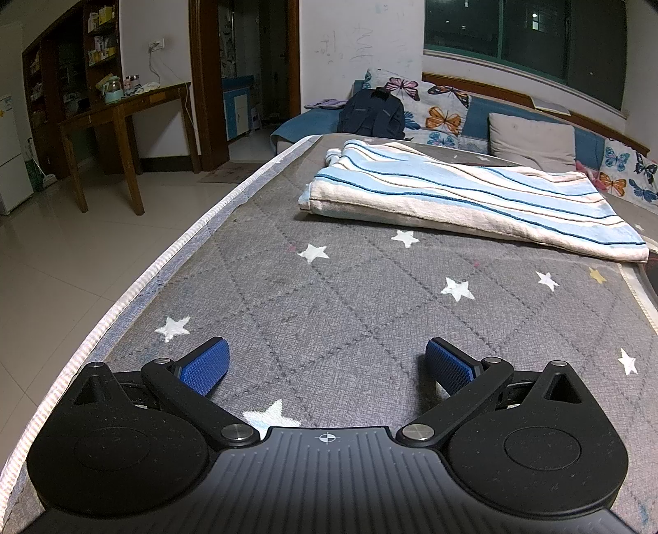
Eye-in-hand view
### At what distance from the camera does the starred table cover at (329,296) appear?
19.2 centimeters.

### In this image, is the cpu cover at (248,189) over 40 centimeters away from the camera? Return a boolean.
No cpu cover in view.

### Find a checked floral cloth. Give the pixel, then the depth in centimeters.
Checked floral cloth not visible.

### Where in the image do you see the folded striped cloth, and how far from the camera (in centimeters)?
(465,197), 26.6 centimeters

### how far away is pixel (336,25) from the camera in this shot
146.8 centimeters.

